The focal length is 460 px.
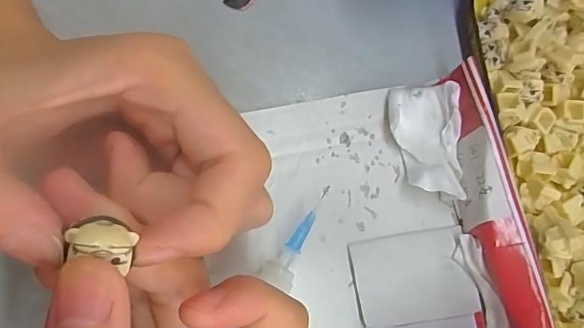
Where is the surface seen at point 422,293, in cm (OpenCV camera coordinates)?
(5.7, 5.6, 19.7)

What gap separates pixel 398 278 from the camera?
0.20 meters

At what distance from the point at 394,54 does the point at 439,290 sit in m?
0.12

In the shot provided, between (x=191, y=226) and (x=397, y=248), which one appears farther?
(x=397, y=248)

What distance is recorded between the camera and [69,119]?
12.9 centimetres

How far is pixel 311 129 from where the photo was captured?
0.22 meters

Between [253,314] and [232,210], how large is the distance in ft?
0.11

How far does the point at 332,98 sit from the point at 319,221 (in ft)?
0.20

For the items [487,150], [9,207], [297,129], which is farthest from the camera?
[297,129]

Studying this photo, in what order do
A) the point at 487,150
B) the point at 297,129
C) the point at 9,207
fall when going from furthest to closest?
the point at 297,129 → the point at 487,150 → the point at 9,207

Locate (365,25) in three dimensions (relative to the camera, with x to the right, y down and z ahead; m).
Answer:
(0.037, -0.071, 0.233)

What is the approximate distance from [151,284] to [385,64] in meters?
0.15

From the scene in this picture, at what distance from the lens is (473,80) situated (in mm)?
200

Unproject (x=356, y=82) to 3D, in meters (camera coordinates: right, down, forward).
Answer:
(0.032, -0.040, 0.223)

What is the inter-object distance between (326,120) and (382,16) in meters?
0.07

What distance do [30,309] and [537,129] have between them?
0.785 feet

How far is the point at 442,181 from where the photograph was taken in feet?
0.64

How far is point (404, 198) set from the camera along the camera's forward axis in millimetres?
211

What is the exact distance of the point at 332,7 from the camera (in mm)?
236

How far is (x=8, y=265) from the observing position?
19.9 centimetres

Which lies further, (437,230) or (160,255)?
(437,230)

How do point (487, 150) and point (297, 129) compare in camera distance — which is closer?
point (487, 150)

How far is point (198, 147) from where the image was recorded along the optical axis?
0.12 meters
